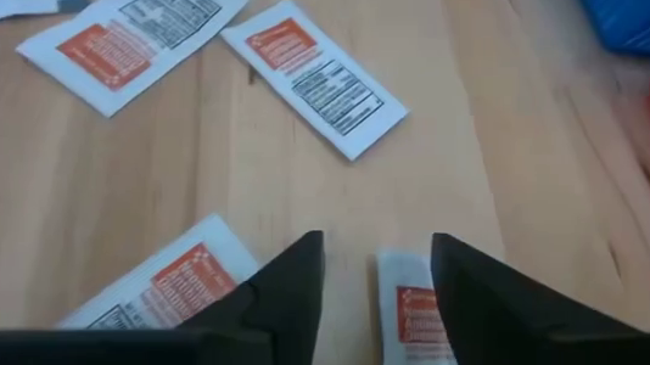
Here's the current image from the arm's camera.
So how long's the white packet at pixel (x=313, y=74)?
Answer:
6.2 cm.
Please report the distance between the lens and the white packet at pixel (x=313, y=74).
Answer:
13.7 cm.
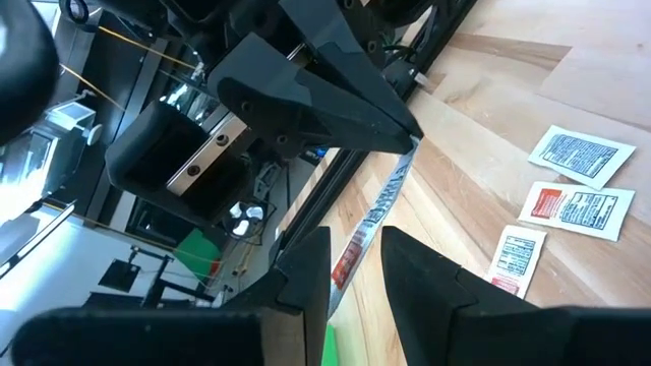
Please report the distance between the lens and the thin white packet at pixel (x=586, y=157).
Answer:
21.3 cm.
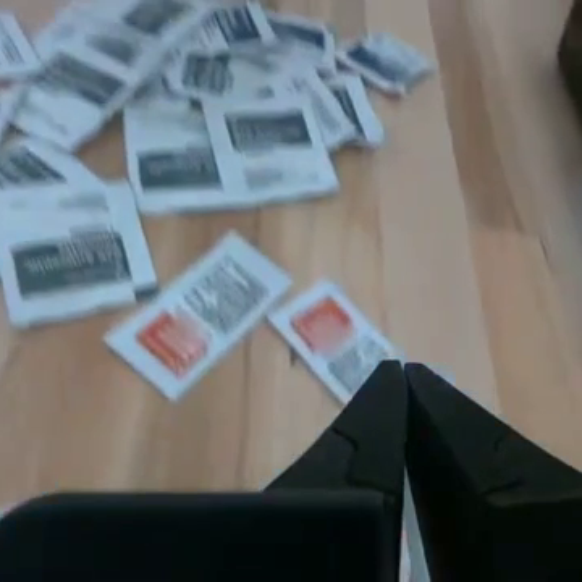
Please report the distance between the lens and the white packet at pixel (x=188, y=328).
Answer:
19.0 cm.
